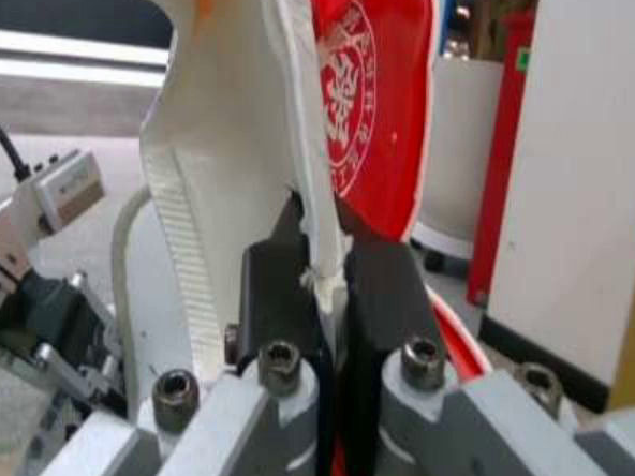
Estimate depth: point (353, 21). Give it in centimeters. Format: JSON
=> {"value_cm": 17.6}
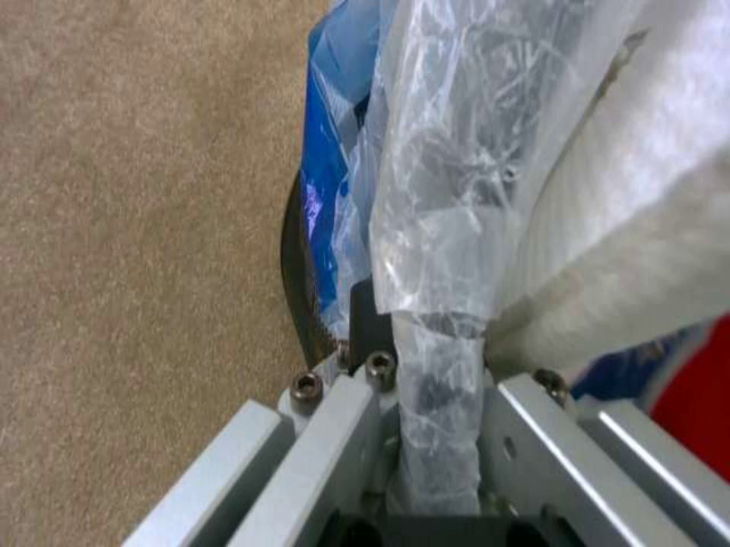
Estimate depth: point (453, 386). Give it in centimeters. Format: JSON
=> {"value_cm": 8.9}
